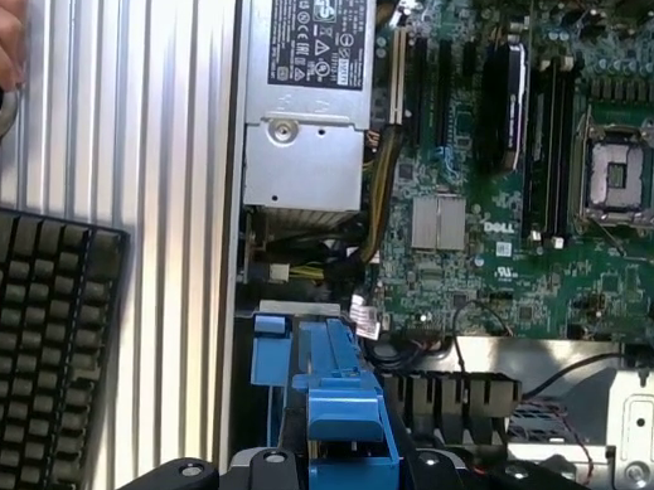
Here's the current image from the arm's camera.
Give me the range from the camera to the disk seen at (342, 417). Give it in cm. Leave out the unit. 11.6
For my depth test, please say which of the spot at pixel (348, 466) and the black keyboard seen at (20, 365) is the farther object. black keyboard seen at (20, 365)
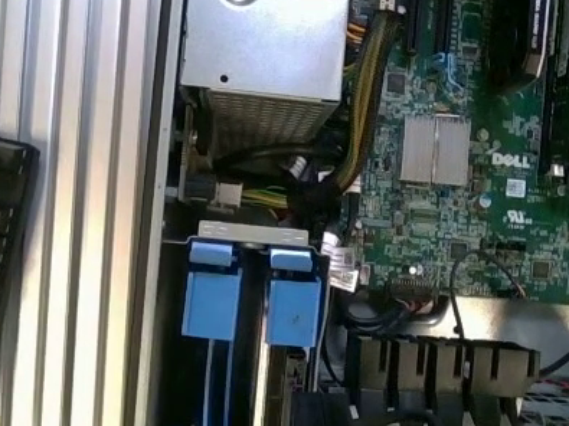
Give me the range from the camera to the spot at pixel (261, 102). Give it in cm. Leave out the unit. 23.7
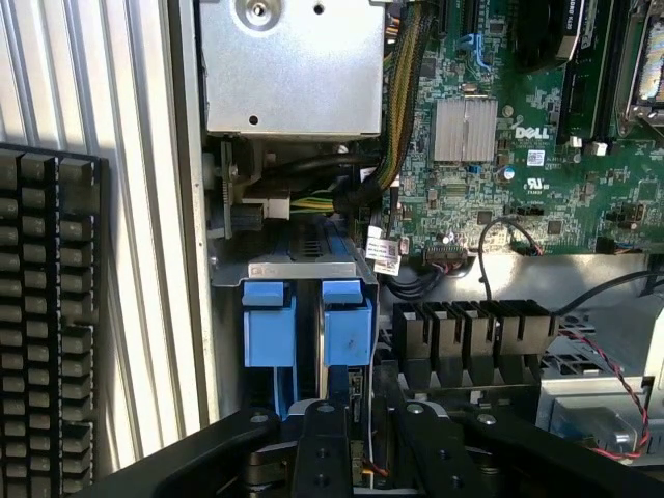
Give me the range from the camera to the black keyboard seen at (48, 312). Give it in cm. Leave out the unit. 29.7
